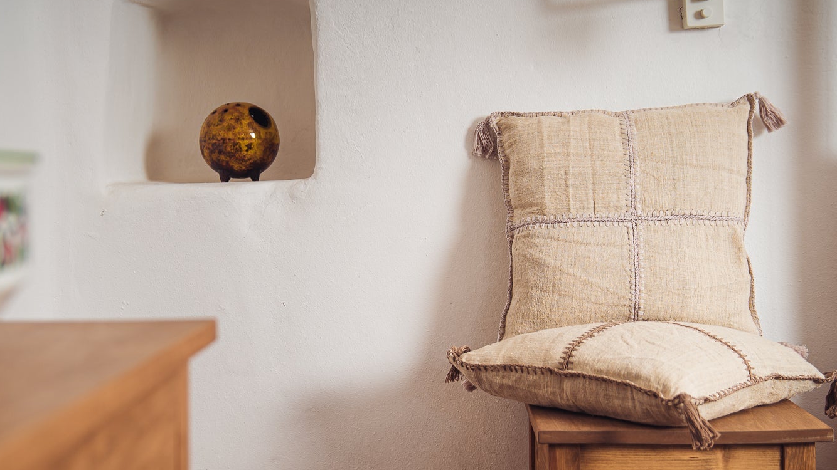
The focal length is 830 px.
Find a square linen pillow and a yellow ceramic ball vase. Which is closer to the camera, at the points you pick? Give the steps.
Square linen pillow: at (646, 371), depth ~ 105.4 cm
Yellow ceramic ball vase: at (239, 141), depth ~ 156.4 cm
Depths: 105.4 < 156.4
Closer: square linen pillow
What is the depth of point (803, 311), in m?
1.48
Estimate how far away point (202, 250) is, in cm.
151.6
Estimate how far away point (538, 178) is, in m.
1.38
